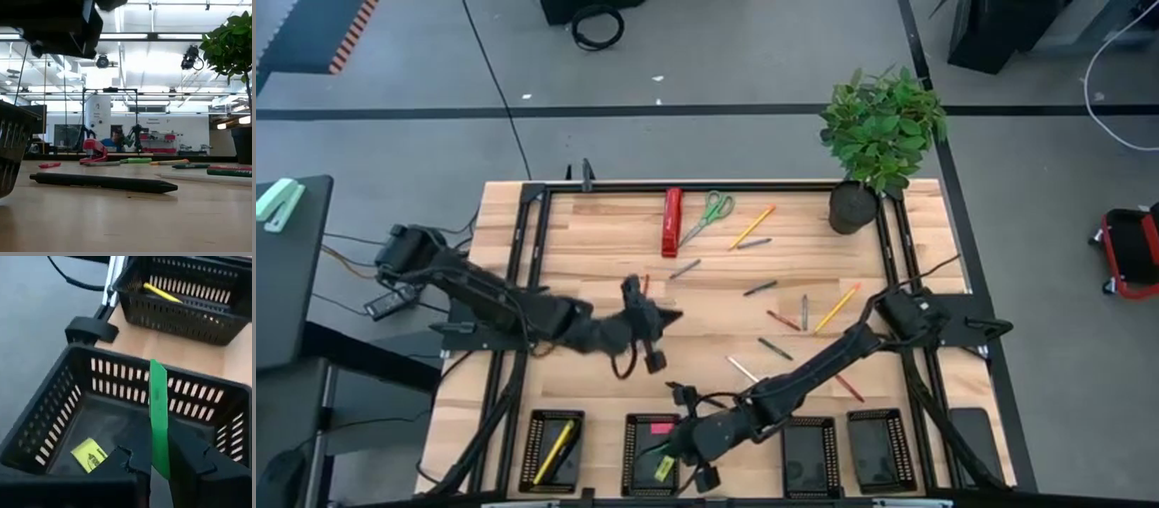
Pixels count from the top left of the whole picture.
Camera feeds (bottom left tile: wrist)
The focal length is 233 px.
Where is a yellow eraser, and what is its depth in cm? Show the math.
Position in the image: (87, 453)
Edges: (79, 462), (99, 446)
Size in pixels = √((99 − 79)² + (462 − 446)²) = 26 px
True size ≈ 2.1 cm
Depth = focal length × true size ÷ size in pixels = 233 × 2.1 ÷ 26 = 18.8 cm
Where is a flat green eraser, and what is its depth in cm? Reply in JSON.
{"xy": [157, 413], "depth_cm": 10.0}
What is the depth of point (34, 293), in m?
1.77
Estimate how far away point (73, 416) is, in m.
0.21
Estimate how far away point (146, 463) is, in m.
0.06
